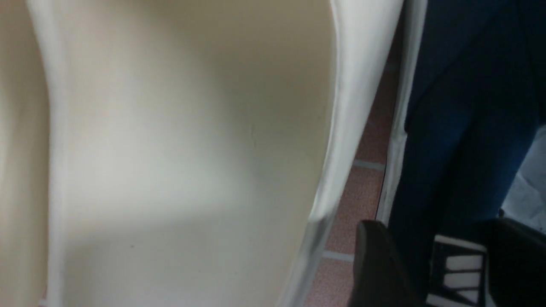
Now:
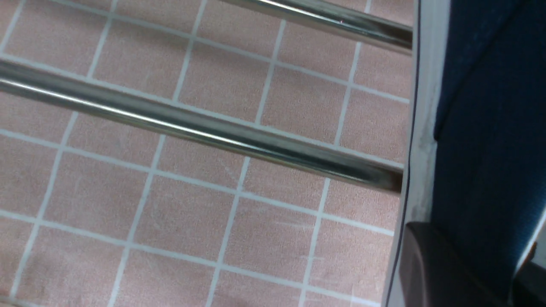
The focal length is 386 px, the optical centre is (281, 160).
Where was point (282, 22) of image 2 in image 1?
out of view
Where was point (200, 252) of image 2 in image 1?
out of view
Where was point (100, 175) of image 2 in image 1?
out of view
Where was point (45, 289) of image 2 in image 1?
out of view
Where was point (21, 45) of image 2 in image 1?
out of view
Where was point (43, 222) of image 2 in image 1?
out of view
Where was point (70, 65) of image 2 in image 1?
out of view
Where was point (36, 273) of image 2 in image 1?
out of view
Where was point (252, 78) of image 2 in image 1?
out of view
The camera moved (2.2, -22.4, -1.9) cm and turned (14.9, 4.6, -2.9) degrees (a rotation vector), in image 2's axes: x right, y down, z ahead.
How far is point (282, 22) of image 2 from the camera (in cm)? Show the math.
Match in image 1: out of view, so can't triangulate
Estimated depth ≈ 23.7 cm
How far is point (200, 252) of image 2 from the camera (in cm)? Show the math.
Match in image 1: out of view, so can't triangulate
Estimated depth ≈ 20.9 cm
